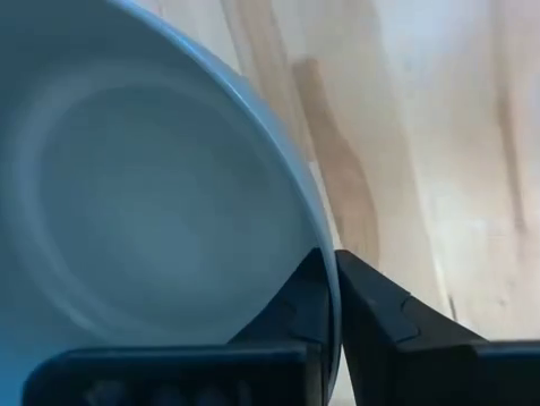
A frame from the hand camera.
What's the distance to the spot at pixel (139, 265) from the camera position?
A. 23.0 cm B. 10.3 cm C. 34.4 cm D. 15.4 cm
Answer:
D.
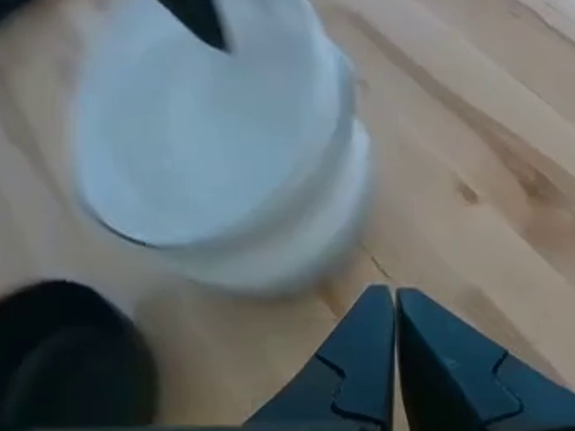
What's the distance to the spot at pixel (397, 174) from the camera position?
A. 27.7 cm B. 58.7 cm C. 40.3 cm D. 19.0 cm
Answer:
C.
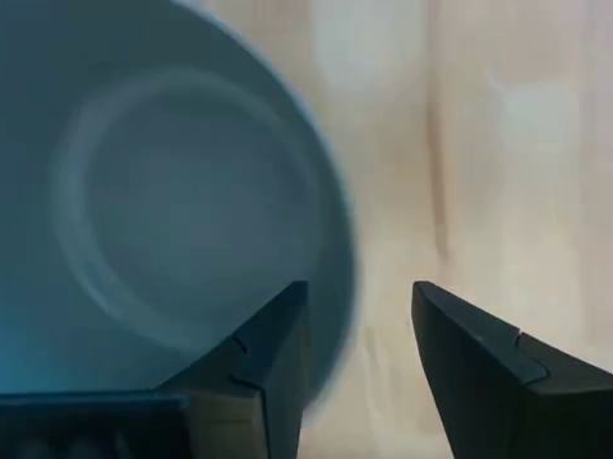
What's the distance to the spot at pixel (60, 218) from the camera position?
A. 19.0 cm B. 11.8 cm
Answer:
A.
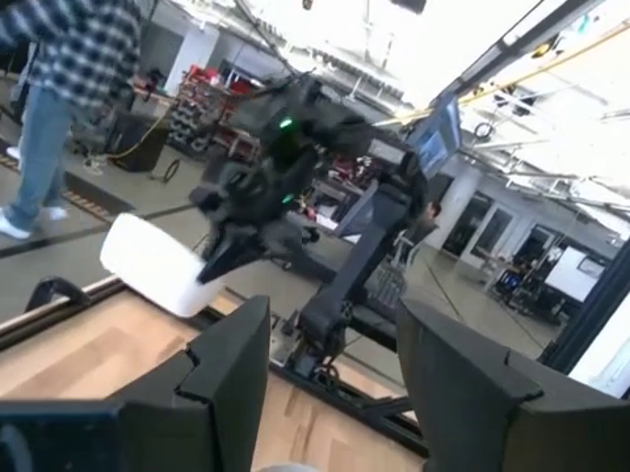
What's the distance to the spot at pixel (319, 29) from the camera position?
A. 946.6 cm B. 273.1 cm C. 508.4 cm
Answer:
C.
